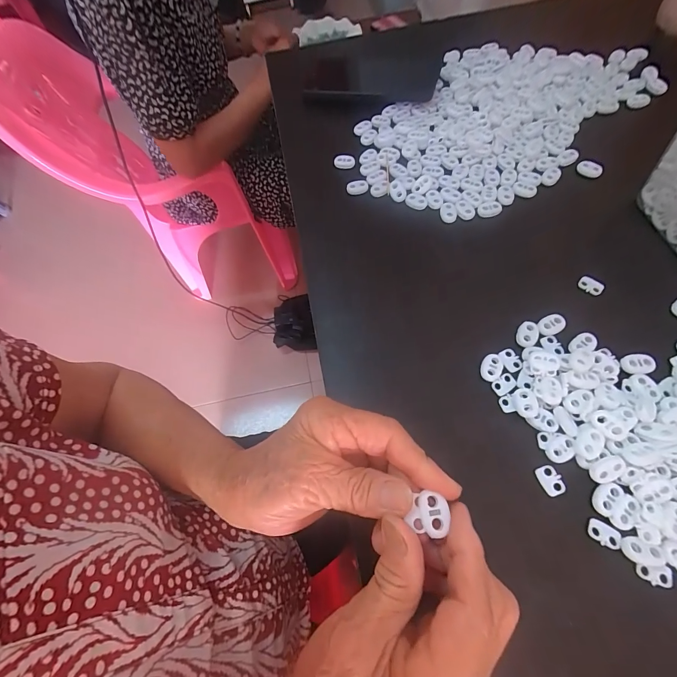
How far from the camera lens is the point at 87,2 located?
0.550m

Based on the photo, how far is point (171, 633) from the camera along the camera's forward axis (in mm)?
200

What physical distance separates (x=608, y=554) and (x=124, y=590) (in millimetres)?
287

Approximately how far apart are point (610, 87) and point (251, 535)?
0.607 m

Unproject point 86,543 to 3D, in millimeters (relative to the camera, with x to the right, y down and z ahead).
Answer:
(-133, 109, 182)

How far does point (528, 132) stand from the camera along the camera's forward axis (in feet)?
1.204

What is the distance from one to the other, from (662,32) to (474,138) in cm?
32.4

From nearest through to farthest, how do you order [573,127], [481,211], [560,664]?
[560,664], [481,211], [573,127]

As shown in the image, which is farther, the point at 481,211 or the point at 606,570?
the point at 481,211

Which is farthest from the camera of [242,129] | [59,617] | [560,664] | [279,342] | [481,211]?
[279,342]

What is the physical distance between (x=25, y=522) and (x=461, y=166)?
43.2 cm

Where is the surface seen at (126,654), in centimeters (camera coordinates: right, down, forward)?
(-10.7, 15.9, 17.3)

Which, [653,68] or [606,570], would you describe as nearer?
[606,570]

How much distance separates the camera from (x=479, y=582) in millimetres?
149

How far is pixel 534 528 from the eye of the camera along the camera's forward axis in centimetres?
22.5

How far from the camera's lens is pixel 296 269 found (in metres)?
1.207

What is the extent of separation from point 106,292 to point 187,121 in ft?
5.388

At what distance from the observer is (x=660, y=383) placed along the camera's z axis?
25.5cm

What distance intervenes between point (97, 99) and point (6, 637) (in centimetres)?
120.8

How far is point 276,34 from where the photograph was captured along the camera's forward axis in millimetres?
766

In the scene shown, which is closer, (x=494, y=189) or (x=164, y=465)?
(x=164, y=465)

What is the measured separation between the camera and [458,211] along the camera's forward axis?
0.337 meters

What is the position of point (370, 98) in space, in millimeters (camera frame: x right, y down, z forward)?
(39, -287, 412)
